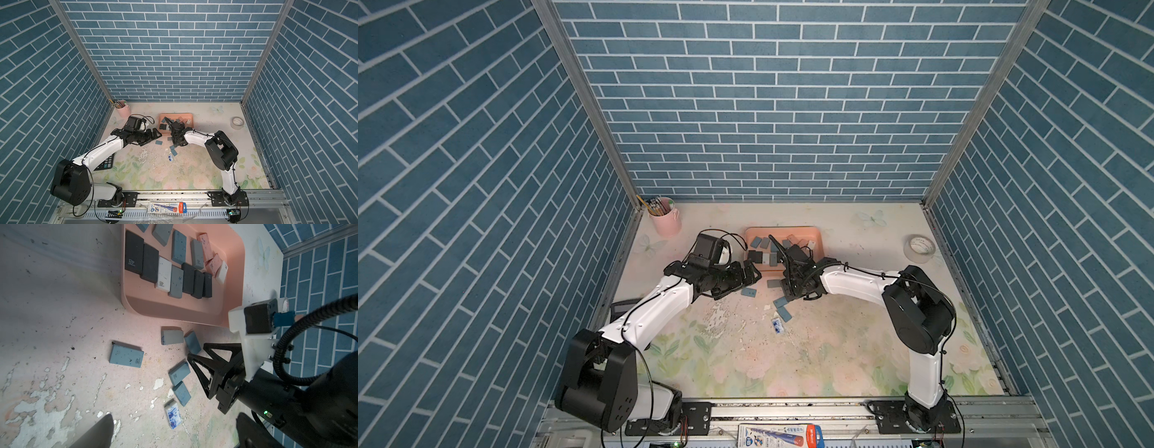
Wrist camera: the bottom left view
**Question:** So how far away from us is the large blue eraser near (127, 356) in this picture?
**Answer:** Approx. 18.0 centimeters.

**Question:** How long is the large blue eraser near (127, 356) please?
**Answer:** Approx. 4.4 centimeters.

